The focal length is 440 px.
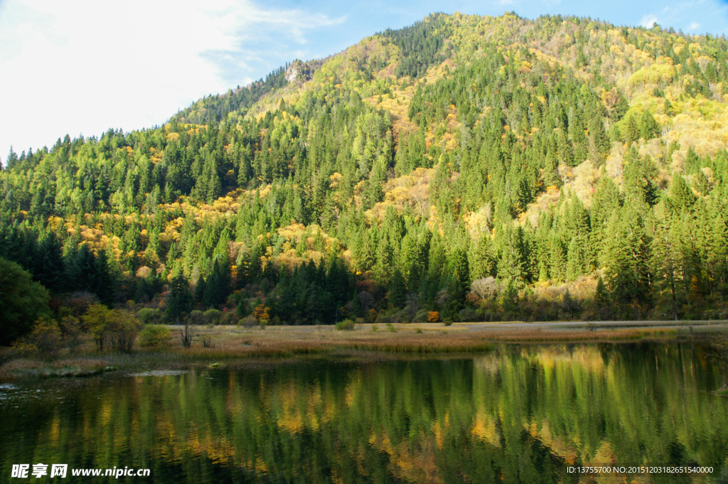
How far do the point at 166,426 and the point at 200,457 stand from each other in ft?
14.2

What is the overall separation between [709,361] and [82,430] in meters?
40.4

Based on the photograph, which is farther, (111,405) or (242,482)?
(111,405)

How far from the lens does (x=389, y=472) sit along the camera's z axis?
1400 cm

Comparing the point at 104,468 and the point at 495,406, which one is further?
the point at 495,406

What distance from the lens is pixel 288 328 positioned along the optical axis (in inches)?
3059

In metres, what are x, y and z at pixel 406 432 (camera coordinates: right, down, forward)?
(1.74, 7.82, 18.06)

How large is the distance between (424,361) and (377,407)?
16.5 metres

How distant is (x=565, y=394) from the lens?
24.0 m

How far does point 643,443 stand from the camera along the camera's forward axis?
16172 mm

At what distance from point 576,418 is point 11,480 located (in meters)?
21.0

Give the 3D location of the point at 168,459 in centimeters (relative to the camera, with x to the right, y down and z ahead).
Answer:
(-655, 731, 1478)

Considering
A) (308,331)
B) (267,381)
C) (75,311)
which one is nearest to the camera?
(267,381)

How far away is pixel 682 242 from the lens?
75.2 m

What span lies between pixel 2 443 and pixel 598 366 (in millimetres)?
34983

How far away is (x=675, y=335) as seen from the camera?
5378 cm

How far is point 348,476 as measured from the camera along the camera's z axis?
13.7 meters

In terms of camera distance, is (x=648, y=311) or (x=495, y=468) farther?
(x=648, y=311)

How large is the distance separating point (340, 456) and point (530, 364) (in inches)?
933

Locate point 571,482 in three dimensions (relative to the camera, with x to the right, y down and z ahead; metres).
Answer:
(6.26, 7.23, 13.24)

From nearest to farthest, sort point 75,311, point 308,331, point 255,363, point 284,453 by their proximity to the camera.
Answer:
1. point 284,453
2. point 255,363
3. point 75,311
4. point 308,331

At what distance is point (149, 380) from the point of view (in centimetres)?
2859

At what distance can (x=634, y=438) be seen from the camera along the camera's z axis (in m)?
16.7
